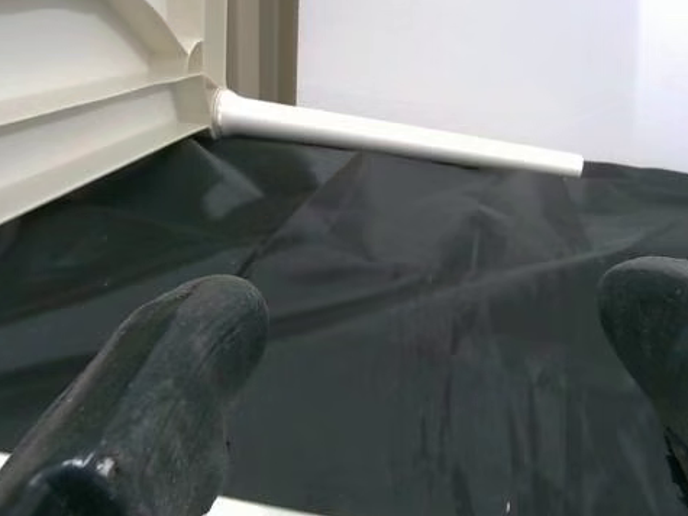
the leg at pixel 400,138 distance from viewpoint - 60.3 cm
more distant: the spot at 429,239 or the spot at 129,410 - The spot at 429,239
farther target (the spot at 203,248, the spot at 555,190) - The spot at 555,190
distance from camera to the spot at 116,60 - 41.8 cm
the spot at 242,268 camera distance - 37.8 cm
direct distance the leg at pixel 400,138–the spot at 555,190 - 16.6 cm
